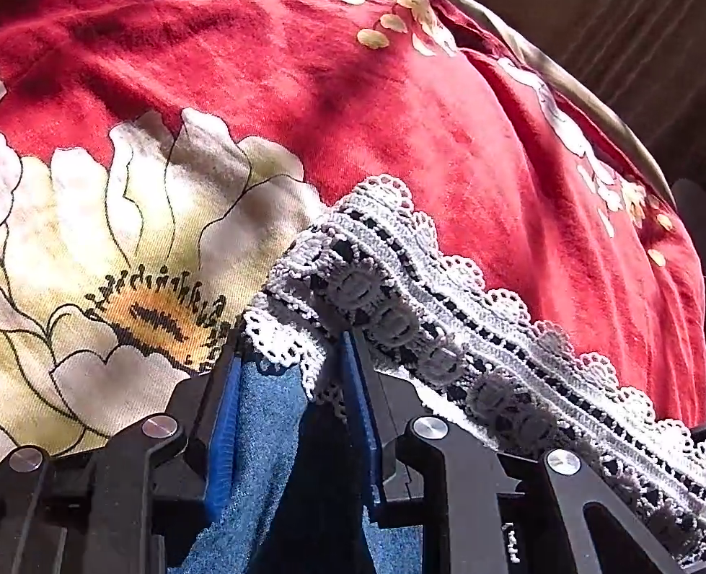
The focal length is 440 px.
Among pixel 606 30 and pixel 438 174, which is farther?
pixel 606 30

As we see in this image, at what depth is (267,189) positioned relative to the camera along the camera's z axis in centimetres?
14.1

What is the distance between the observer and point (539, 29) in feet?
3.96

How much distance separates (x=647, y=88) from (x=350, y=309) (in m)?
1.63

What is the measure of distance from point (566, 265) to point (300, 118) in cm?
13.0

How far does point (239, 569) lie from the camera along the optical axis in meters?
0.08

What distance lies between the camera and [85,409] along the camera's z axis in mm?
92

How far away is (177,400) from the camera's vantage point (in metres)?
0.09

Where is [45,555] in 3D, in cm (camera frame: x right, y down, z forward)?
(-4.3, 4.2, 4.6)

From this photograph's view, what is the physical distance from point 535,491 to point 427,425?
0.98 inches

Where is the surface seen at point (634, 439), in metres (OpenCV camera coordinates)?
(0.085, 0.047, 0.108)

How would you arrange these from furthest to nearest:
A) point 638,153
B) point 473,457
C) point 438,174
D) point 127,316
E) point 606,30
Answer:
1. point 606,30
2. point 638,153
3. point 438,174
4. point 127,316
5. point 473,457

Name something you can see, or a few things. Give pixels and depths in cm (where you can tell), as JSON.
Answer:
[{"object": "red floral sheet", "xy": [164, 16], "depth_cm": 15.6}, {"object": "white lace hem", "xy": [466, 341]}]

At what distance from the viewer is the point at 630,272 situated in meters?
0.21

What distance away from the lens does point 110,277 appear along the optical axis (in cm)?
11.1

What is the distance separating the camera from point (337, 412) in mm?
109

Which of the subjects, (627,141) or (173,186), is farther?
(627,141)

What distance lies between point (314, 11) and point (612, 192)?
20.8 centimetres
